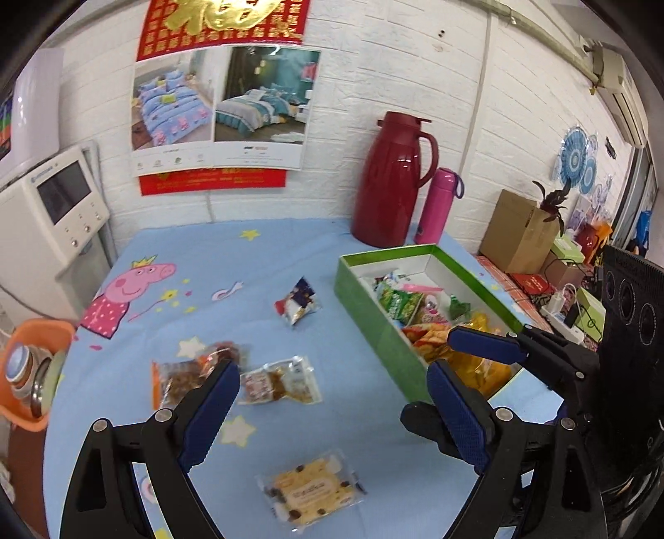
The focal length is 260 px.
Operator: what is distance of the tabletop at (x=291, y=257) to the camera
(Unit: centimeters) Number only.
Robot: 48.8
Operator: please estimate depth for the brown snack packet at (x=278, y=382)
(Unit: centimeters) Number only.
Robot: 26.7
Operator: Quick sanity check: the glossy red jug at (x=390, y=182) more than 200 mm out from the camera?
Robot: Yes.
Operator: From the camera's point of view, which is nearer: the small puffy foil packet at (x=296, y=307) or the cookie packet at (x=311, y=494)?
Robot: cookie packet
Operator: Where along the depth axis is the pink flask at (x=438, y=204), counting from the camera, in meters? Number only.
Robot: 0.520
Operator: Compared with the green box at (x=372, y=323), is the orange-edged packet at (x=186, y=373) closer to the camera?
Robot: Yes.
